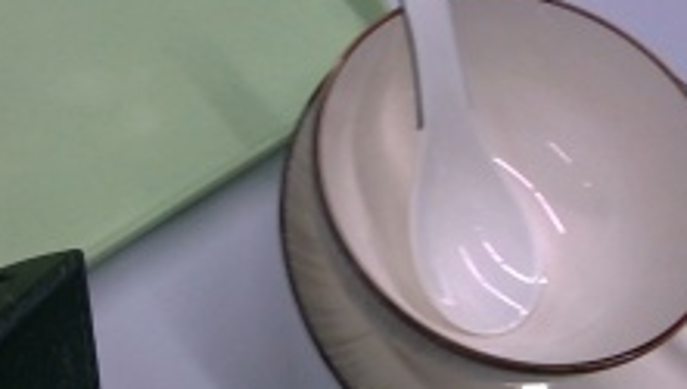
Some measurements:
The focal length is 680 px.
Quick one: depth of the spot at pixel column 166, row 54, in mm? 257 millimeters.
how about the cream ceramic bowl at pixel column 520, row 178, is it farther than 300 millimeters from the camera No.
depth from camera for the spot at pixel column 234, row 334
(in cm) 21.6 centimeters.
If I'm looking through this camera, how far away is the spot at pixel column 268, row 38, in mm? 269 millimeters.
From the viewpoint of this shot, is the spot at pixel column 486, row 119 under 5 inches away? No.
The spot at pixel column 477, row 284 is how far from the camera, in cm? 20.9 centimeters.
